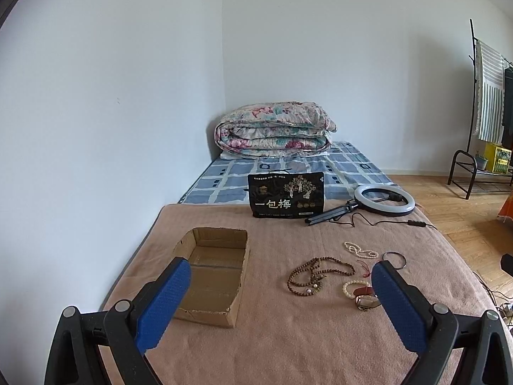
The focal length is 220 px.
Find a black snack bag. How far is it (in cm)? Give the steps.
Pixel: (275, 194)
Edges: (249, 196), (324, 194)
Size in the image = √((324 − 249)² + (196 − 194)²) = 75 px
True size ≈ 23.5 cm
Distance = focal length × true size ÷ size in the image = 220 × 23.5 ÷ 75 = 68.9 cm
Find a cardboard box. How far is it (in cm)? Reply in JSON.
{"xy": [216, 253], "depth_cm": 55.5}
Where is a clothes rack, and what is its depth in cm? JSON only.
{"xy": [464, 165], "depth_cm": 147.1}
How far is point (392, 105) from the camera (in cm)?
160.6
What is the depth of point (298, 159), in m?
1.304
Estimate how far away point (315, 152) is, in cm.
134.7
